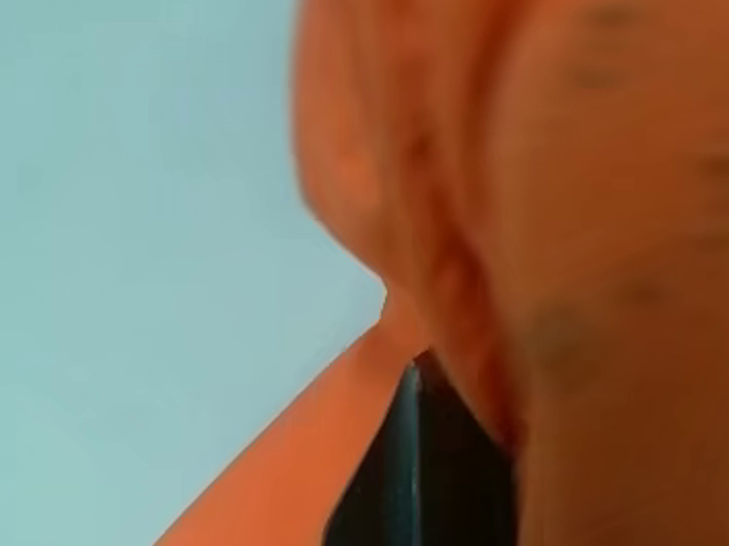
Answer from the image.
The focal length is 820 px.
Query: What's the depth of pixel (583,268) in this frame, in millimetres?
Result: 86 millimetres
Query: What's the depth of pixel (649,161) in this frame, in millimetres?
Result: 86 millimetres
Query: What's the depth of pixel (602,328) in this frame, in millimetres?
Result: 84 millimetres
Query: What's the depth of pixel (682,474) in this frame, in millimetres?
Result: 78 millimetres
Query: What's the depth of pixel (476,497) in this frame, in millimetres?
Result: 77 millimetres
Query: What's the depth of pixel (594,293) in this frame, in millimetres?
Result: 85 millimetres
